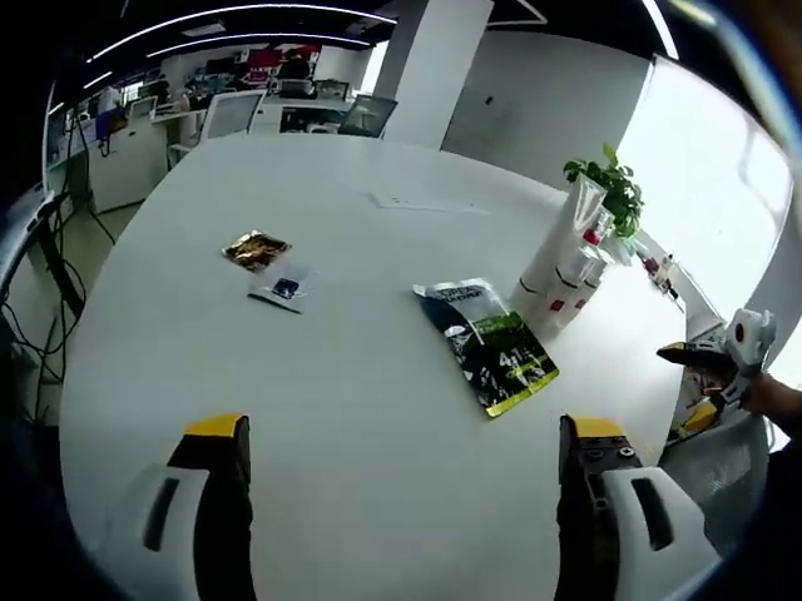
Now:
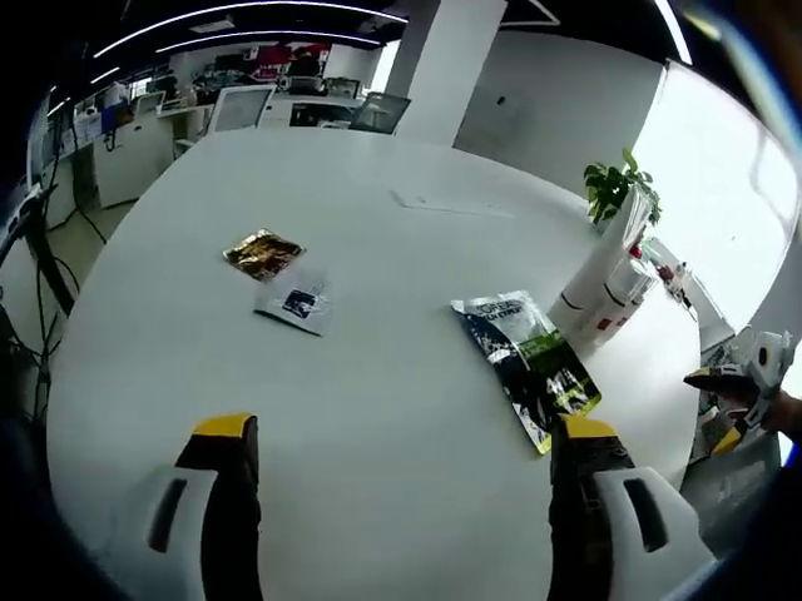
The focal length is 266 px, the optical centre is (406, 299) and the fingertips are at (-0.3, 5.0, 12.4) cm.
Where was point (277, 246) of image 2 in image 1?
[268, 243]
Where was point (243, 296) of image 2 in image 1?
[238, 285]
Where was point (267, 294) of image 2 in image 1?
[259, 283]
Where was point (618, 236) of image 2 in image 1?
[569, 221]
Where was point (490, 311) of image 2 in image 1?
[450, 294]
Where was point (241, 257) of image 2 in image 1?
[237, 253]
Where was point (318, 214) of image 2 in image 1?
[304, 216]
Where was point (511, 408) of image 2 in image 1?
[464, 376]
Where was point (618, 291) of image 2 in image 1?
[568, 273]
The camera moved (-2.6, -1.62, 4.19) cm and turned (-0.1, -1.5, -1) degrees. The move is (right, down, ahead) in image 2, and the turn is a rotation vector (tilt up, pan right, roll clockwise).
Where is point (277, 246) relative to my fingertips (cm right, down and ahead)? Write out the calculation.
In image 1: (268, 243)
Lens distortion: too large to triangulate
Depth by eye ≈ 24.3 cm
Right of the camera ≈ -13.1 cm
Down from the camera ≈ -5.4 cm
Offset = (right, down, depth) - fingertips = (-13.1, -5.4, 24.3) - (-0.3, 5.0, 12.4) = (-12.8, -10.4, 11.9) cm
Would the fingertips close on that exact spot? no
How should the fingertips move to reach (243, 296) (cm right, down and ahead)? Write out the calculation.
In image 1: (238, 285)
Lens distortion: too large to triangulate
Depth by eye ≈ 19.0 cm
Right of the camera ≈ -13.5 cm
Down from the camera ≈ -0.3 cm
Offset = (right, down, depth) - fingertips = (-13.5, -0.3, 19.0) - (-0.3, 5.0, 12.4) = (-13.2, -5.3, 6.6) cm
Would the fingertips close on that exact spot? no
